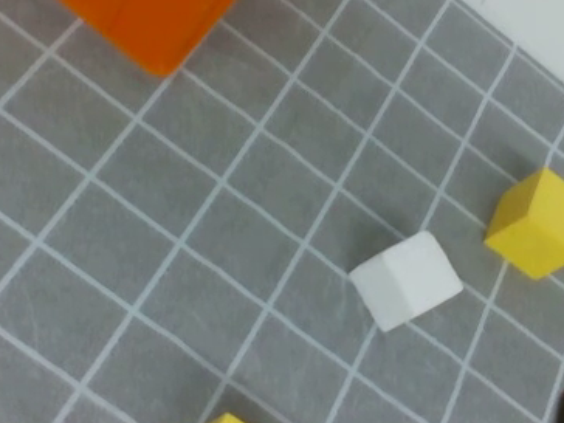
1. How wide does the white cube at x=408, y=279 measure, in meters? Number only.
0.04
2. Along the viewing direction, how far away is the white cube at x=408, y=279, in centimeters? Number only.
42
